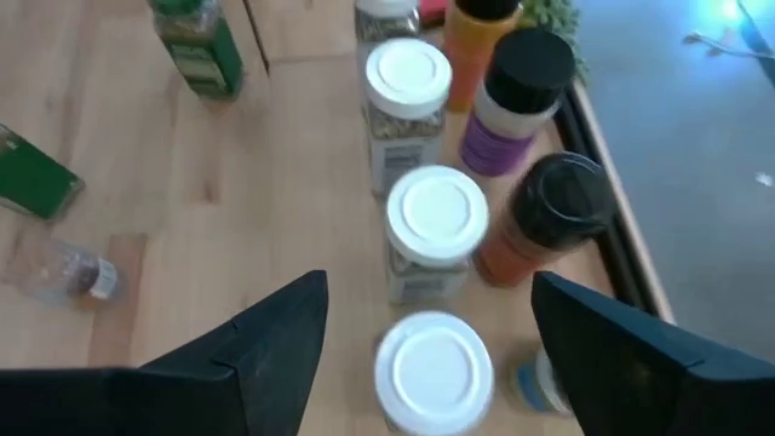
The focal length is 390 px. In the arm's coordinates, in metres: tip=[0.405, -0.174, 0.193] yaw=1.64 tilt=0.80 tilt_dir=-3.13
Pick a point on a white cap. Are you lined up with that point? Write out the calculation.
White cap: at (434, 382)
Spot straight below the gripper: (413, 319)
Error right in the picture ≈ 0.007 m
Error up in the picture ≈ -0.023 m
Picture right, in the arm's axes = (cos(yaw), sin(yaw)) = (cos(1.64), sin(1.64)) = (-0.069, 0.998)
Picture up, in the arm's axes = (-sin(yaw), cos(yaw)) = (-0.998, -0.069)
Move = error right · picture right + error up · picture up = 0.007 · (-0.069, 0.998) + (-0.023) · (-0.998, -0.069) = (0.022, 0.009) m
Goal = tip + move = (0.405, -0.174) + (0.022, 0.009) = (0.427, -0.165) m
Distance to move = √(0.022² + 0.009²) = 0.024 m
Lined up (within 0.02 m)? 0.024 ≥ 0.02, so no
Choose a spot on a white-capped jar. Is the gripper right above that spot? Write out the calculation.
White-capped jar: at (437, 219)
Spot straight below the gripper: (413, 319)
Error right in the picture ≈ 0.011 m
Error up in the picture ≈ 0.042 m
Picture right, in the arm's axes = (cos(yaw), sin(yaw)) = (cos(1.64), sin(1.64)) = (-0.069, 0.998)
Picture up, in the arm's axes = (-sin(yaw), cos(yaw)) = (-0.998, -0.069)
Move = error right · picture right + error up · picture up = 0.011 · (-0.069, 0.998) + 0.042 · (-0.998, -0.069) = (-0.043, 0.008) m
Goal = tip + move = (0.405, -0.174) + (-0.043, 0.008) = (0.362, -0.166) m
Distance to move = √((-0.043)² + 0.008²) = 0.044 m
Lined up (within 0.02 m)? 0.044 ≥ 0.02, so no
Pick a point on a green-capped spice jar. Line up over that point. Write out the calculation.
Green-capped spice jar: at (191, 28)
Spot straight below the gripper: (413, 319)
Error right in the picture ≈ -0.162 m
Error up in the picture ≈ 0.230 m
Picture right, in the arm's axes = (cos(yaw), sin(yaw)) = (cos(1.64), sin(1.64)) = (-0.069, 0.998)
Picture up, in the arm's axes = (-sin(yaw), cos(yaw)) = (-0.998, -0.069)
Move = error right · picture right + error up · picture up = -0.162 · (-0.069, 0.998) + 0.230 · (-0.998, -0.069) = (-0.218, -0.178) m
Goal = tip + move = (0.405, -0.174) + (-0.218, -0.178) = (0.187, -0.352) m
Distance to move = √((-0.218)² + (-0.178)²) = 0.281 m
Lined up already (within 0.02 m)? 0.281 ≥ 0.02, so no
